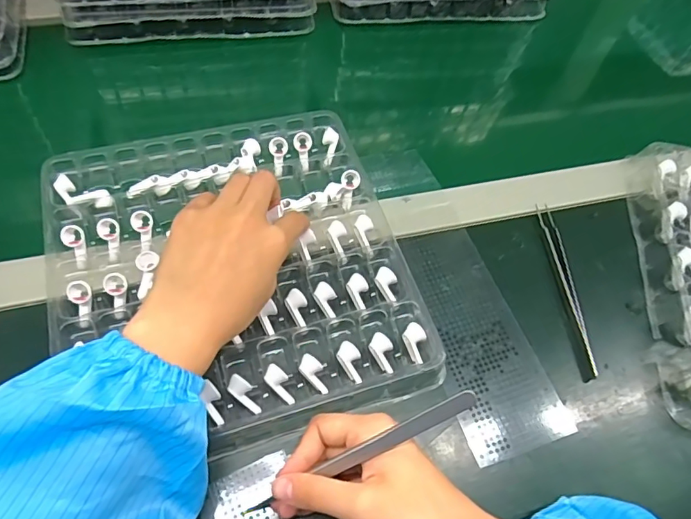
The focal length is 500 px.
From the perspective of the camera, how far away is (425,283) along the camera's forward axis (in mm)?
401

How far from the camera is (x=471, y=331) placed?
1.270 ft

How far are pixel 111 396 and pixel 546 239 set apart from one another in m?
0.360

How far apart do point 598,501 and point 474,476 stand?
0.072 m

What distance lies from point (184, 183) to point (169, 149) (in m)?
0.035

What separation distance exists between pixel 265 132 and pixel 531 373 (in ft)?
0.964

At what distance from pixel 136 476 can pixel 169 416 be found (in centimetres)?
3.6

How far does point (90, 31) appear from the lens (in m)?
0.502

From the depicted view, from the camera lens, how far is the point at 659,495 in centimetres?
34.4

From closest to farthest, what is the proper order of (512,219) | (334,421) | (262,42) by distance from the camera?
1. (334,421)
2. (512,219)
3. (262,42)

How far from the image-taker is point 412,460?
0.266 m

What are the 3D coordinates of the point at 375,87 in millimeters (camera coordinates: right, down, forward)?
(40, -232, 674)

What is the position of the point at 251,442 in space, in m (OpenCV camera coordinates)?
(-0.062, 0.120, 0.323)

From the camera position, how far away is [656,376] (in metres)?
0.386

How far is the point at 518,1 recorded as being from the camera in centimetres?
60.0

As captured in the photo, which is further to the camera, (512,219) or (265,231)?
(512,219)

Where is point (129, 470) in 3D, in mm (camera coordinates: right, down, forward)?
(-102, 100, 231)

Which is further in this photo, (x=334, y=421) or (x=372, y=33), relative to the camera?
(x=372, y=33)

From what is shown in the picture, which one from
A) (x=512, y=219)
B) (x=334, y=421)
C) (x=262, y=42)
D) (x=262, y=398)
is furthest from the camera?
(x=262, y=42)

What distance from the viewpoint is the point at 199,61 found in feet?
1.831

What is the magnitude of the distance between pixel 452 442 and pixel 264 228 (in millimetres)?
193

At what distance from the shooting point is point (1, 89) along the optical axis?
1.587ft

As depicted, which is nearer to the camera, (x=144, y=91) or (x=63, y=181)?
(x=63, y=181)
